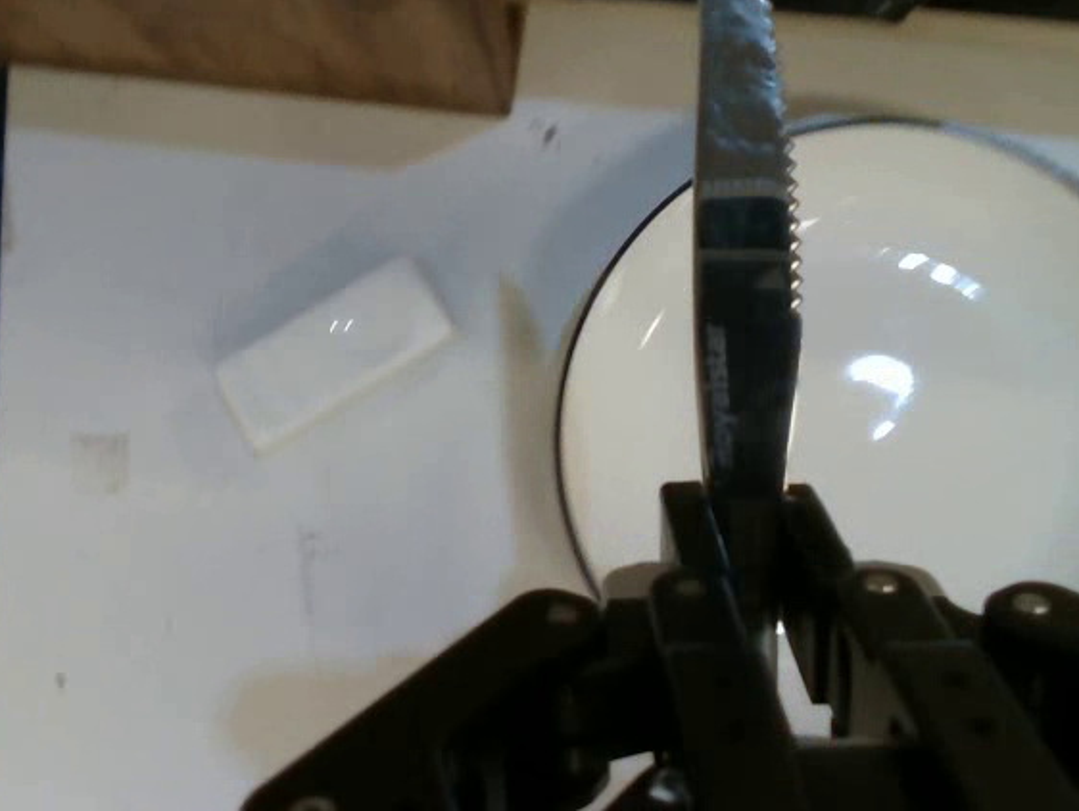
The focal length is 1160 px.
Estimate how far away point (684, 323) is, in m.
0.356
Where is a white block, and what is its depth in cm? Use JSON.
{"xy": [379, 325], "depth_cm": 36.8}
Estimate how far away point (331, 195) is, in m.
0.387
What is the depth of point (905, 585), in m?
0.137
